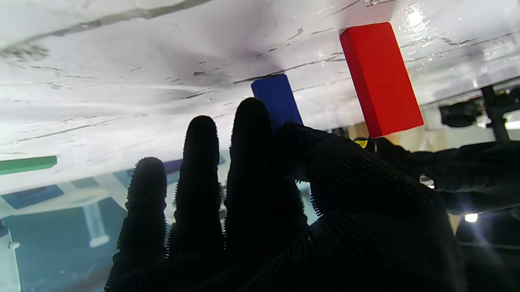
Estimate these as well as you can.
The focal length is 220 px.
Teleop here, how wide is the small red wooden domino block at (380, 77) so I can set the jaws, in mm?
Approximately 21 mm
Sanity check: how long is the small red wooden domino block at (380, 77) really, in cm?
Approximately 4.4 cm
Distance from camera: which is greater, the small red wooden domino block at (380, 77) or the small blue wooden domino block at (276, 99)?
The small blue wooden domino block
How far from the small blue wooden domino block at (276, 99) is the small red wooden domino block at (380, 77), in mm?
Approximately 47 mm
